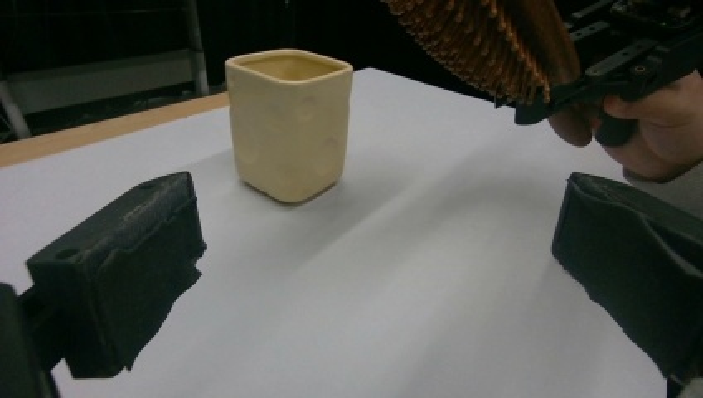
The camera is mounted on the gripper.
need width of the cup
Tell me briefly.
The width of the cup is 0.097 meters.

Tell me how long the cup is, end to end. Tell me briefly.
In the real world, the longest dimension of the cup is about 0.139 meters.

Could you estimate how far the brush handle @ (615, 128) is from the camera? Tell me briefly.
The brush handle @ (615, 128) sits 0.261 meters from the camera.

